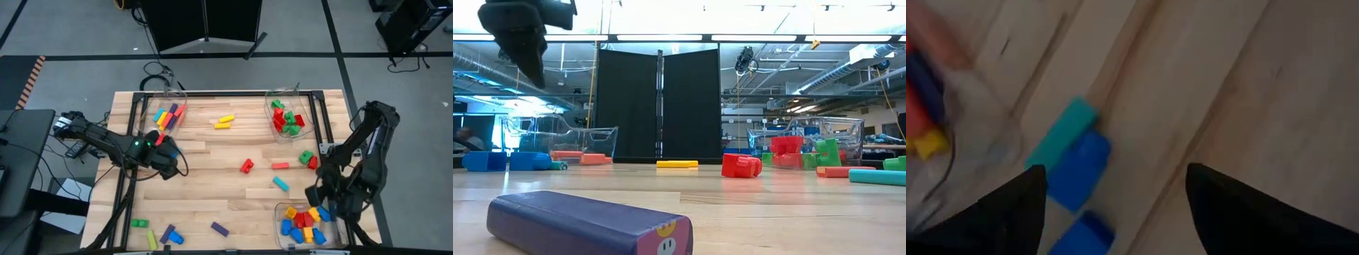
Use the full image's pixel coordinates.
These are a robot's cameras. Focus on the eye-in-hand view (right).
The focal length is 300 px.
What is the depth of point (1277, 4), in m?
0.224
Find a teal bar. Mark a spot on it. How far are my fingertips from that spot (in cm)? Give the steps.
Where the fingertips would meet: at (1120, 179), depth: about 11.0 cm
Teal bar: at (1061, 134), depth: about 24.3 cm
Forward = object depth - fingertip depth = 24.3 - 11.0 = 13.3 cm
Right of the fingertips: about -3.5 cm
Down from the fingertips: about -1.3 cm
Straight-line distance = sqrt(forward^2 + right^2 + down^2) = sqrt(13.3^2 + (-3.5)^2 + (-1.3)^2) = 13.8 cm
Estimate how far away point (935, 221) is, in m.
0.287
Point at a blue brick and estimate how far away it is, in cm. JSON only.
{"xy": [1078, 170], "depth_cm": 22.5}
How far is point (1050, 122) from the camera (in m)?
0.263
